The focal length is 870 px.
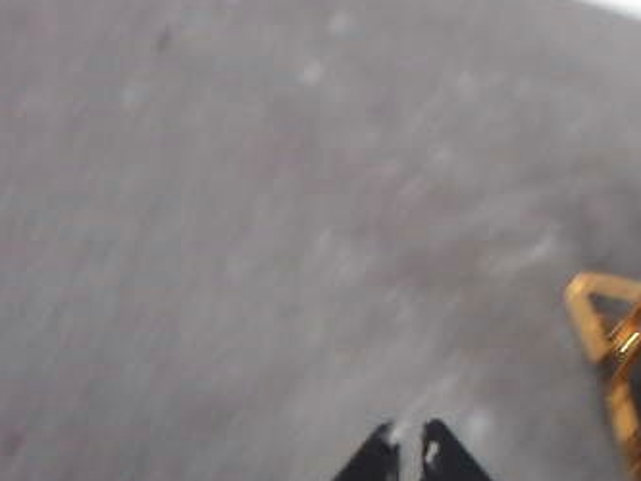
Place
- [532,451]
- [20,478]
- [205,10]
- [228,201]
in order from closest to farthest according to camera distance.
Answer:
1. [20,478]
2. [532,451]
3. [228,201]
4. [205,10]

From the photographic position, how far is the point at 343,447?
287mm

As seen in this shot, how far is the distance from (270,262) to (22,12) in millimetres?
190

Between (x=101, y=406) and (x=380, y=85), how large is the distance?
27.7 centimetres

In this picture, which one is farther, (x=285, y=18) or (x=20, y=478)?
(x=285, y=18)

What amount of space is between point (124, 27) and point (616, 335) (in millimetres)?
284

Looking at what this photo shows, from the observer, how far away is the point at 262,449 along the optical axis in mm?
278

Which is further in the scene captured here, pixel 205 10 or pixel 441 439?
pixel 205 10

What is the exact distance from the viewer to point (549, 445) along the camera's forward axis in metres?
0.31

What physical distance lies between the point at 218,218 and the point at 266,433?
0.351ft

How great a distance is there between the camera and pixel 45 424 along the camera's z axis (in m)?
0.26

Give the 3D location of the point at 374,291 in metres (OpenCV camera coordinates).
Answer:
(0.022, 0.021, 0.352)

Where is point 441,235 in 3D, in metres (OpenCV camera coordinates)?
(0.055, -0.002, 0.396)

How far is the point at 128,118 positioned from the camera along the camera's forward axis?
0.39 m

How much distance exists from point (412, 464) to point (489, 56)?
14.01 inches

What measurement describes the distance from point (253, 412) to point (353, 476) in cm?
18.7

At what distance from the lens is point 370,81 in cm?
49.2

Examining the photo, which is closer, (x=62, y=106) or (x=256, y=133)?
(x=62, y=106)

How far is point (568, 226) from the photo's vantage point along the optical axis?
436 mm

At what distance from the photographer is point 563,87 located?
1.875 ft

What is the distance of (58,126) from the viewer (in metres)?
0.38

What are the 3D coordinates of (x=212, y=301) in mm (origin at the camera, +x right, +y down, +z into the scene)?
(-39, 22, 322)

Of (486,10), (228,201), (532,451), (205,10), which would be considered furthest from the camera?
(486,10)
